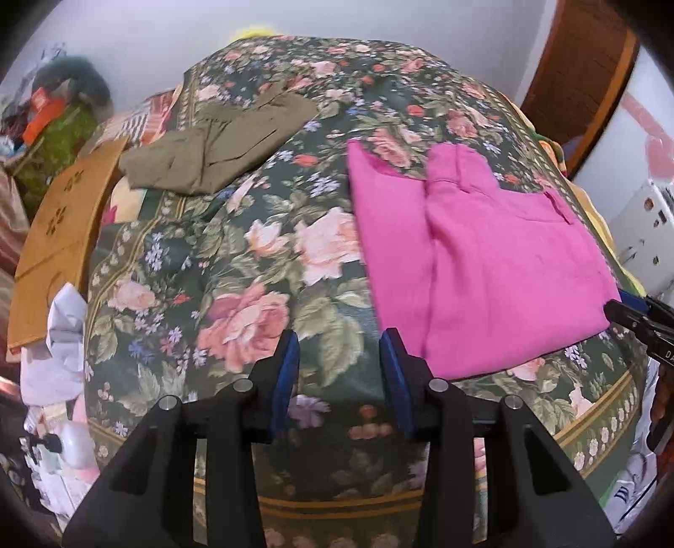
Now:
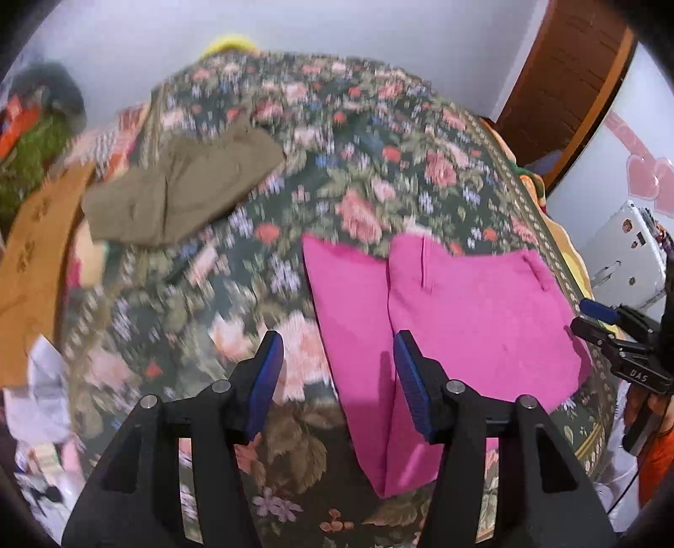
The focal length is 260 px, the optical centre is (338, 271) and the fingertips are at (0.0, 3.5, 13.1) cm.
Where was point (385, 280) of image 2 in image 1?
[422, 189]
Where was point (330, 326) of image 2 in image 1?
[366, 217]
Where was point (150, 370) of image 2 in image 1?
[176, 298]
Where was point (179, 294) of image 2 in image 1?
[215, 222]
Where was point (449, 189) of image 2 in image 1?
[470, 140]
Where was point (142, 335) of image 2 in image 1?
[172, 265]
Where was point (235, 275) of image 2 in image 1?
[273, 189]
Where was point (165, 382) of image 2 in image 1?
[191, 307]
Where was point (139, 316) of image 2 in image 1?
[171, 247]
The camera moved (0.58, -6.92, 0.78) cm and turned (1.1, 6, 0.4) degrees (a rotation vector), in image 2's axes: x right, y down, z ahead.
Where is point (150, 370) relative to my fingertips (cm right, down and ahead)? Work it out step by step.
In image 1: (176, 298)
Lens distortion: too large to triangulate
Depth: about 20.1 cm
Right of the camera: about -19.4 cm
Down from the camera: about 10.2 cm
From the fingertips = (right, down, depth) - fingertips = (-19.4, 10.2, 20.1) - (0.0, 3.5, 13.1) = (-19.4, 6.7, 7.0) cm
Between the fingers? no
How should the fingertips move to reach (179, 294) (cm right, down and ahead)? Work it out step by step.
In image 1: (215, 222)
Lens distortion: too large to triangulate
Depth: about 22.4 cm
Right of the camera: about -15.9 cm
Down from the camera: about 2.3 cm
From the fingertips = (right, down, depth) - fingertips = (-15.9, 2.3, 22.4) - (0.0, 3.5, 13.1) = (-15.9, -1.2, 9.3) cm
Between the fingers? no
